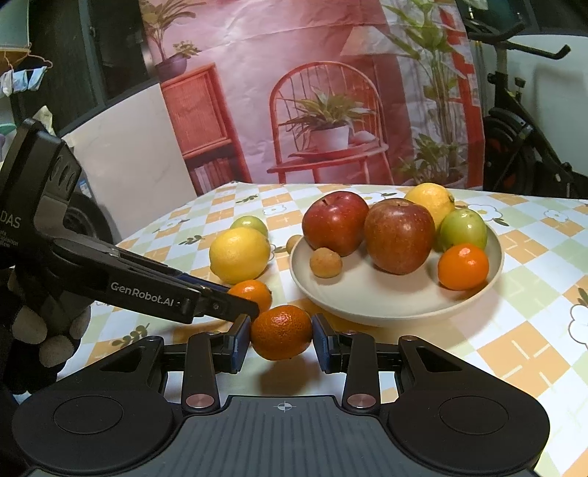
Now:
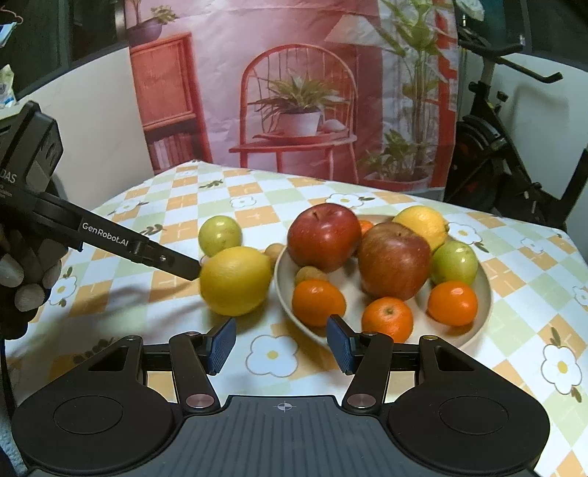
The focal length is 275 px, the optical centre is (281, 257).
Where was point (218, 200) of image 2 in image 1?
[252, 210]
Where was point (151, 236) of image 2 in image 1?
[190, 245]
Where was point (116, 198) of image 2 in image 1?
[161, 219]
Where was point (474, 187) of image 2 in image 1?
[510, 181]
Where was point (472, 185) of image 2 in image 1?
[508, 179]
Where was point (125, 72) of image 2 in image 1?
[160, 107]
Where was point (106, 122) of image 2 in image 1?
[148, 155]
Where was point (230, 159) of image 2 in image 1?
[269, 179]
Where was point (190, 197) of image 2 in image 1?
[227, 211]
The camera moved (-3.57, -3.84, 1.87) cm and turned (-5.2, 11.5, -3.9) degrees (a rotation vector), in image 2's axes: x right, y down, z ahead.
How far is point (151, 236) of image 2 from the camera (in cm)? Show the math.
In image 1: (190, 245)
Lens distortion: too large to triangulate
Depth by eye ~ 35.5 cm
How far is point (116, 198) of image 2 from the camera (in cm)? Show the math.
In image 1: (161, 219)
Lens distortion: too large to triangulate
Depth by eye ~ 50.5 cm
